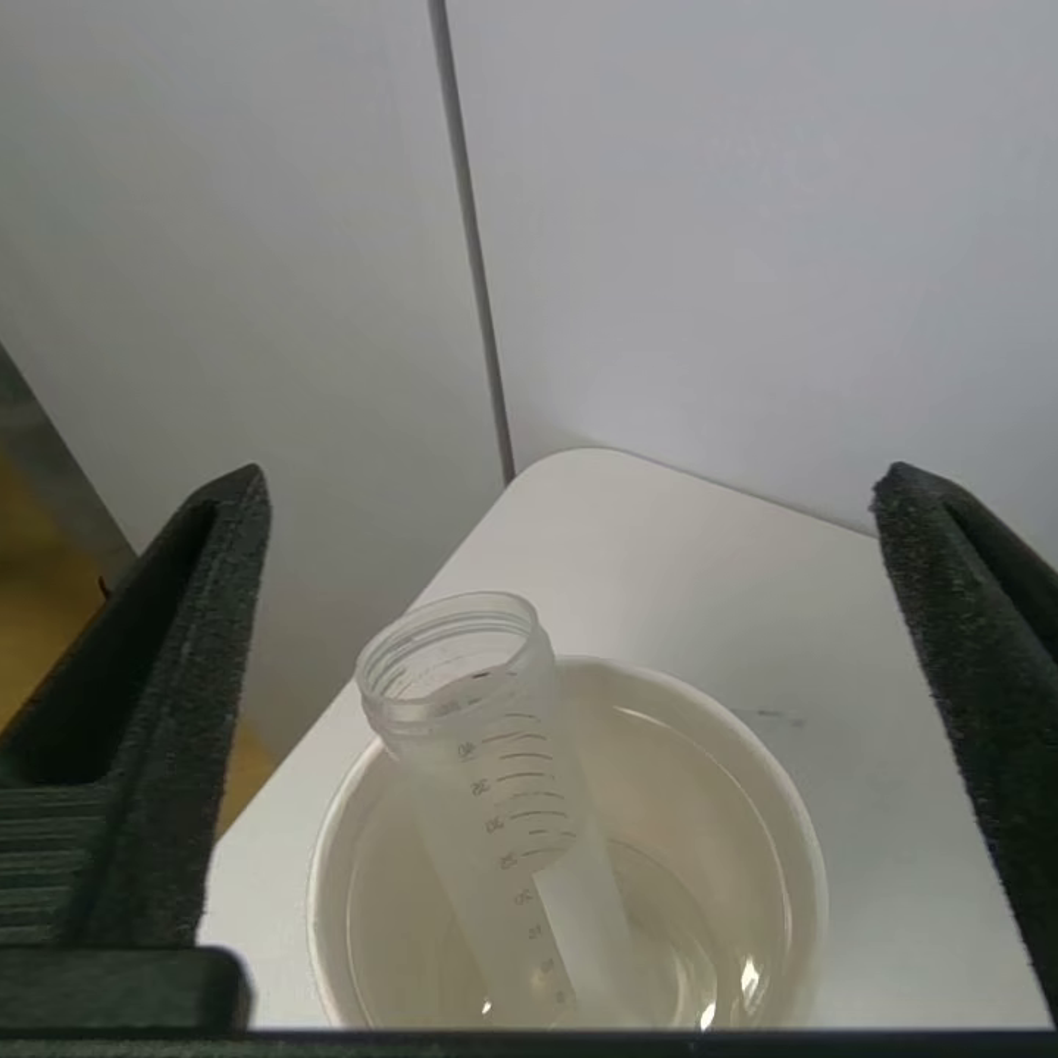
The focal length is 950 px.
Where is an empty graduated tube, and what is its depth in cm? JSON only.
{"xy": [476, 750], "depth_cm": 18.9}
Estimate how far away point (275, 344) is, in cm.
46.4
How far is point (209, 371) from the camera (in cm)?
52.0
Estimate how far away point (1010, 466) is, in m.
0.27
